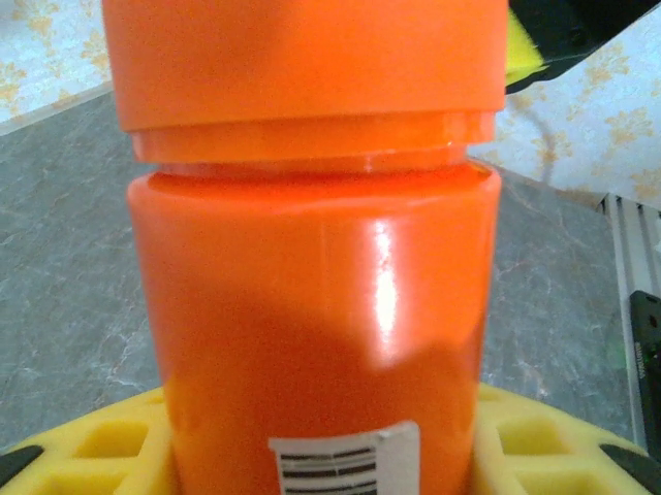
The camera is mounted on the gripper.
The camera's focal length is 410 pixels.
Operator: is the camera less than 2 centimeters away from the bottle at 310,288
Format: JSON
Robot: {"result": false}
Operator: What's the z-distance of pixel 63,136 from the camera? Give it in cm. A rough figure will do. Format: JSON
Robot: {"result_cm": 48}
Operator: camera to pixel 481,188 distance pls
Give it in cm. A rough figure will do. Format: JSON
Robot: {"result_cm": 5}
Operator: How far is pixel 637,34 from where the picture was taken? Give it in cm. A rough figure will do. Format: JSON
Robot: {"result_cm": 49}
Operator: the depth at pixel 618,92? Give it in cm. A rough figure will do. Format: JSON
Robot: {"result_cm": 53}
